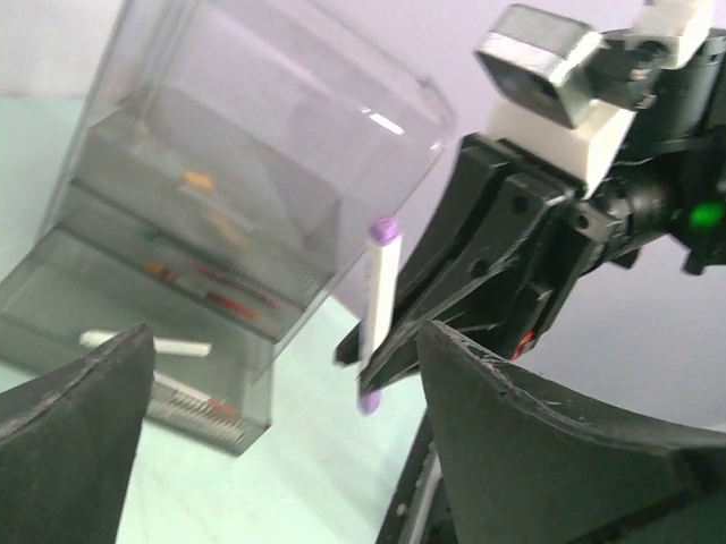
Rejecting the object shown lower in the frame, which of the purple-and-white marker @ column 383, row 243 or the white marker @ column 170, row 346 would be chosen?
the purple-and-white marker
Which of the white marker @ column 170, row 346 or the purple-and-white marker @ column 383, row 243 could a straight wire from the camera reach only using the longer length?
the white marker
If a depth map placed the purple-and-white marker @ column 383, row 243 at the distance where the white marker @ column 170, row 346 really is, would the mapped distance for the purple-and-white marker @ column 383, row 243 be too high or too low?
too high
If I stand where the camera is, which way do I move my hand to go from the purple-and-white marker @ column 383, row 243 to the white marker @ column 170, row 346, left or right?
left
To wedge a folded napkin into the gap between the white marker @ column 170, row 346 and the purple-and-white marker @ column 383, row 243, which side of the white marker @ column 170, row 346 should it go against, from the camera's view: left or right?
right
